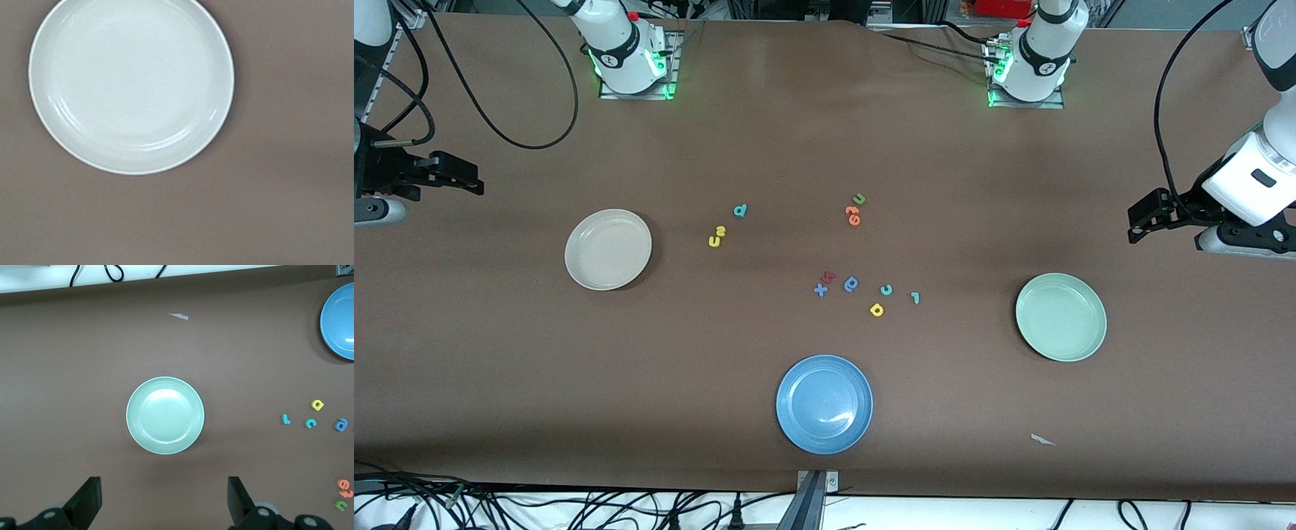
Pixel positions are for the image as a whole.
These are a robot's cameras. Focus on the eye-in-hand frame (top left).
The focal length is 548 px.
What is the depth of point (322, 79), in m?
0.55
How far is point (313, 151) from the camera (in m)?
0.57
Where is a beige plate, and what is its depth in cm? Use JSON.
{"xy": [133, 76], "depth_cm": 54.9}
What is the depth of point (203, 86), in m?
0.55
